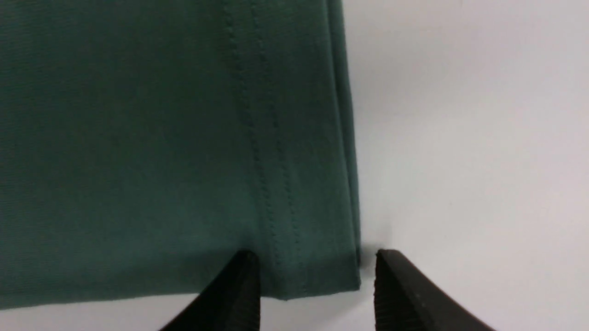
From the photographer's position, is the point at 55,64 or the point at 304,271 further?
the point at 304,271

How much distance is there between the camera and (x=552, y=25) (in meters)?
0.098

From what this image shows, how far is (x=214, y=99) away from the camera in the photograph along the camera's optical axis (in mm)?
103

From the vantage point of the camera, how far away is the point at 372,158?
114 millimetres

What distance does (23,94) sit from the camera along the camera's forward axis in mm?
103

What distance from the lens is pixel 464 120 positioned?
0.356 ft

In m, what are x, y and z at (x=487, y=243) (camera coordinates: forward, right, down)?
(0.127, 0.056, 0.021)

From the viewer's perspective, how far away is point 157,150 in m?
0.110

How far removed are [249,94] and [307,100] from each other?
0.014 m

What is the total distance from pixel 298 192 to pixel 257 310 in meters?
0.033

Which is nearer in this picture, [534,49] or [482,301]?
[534,49]

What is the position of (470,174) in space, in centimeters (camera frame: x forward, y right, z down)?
(11.6, 4.6, 0.0)

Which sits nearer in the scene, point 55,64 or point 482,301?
point 55,64

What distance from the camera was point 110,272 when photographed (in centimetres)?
12.9

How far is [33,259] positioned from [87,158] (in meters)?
0.041

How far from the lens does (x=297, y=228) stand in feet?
0.394

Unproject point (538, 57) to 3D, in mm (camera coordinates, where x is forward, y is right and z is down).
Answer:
(101, 57, -28)

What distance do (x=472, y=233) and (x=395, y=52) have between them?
0.060 m

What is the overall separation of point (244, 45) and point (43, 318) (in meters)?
0.116

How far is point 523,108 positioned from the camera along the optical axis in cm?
10.7

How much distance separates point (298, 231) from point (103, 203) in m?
0.055
